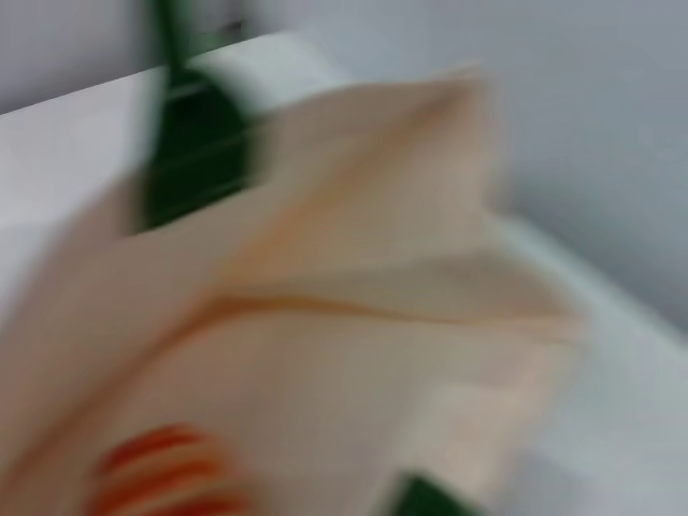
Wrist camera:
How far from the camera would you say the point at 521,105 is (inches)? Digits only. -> 18.7
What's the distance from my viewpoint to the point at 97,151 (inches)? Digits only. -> 20.9
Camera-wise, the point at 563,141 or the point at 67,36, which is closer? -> point at 563,141
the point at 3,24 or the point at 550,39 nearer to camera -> point at 550,39
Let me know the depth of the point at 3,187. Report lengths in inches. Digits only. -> 19.5
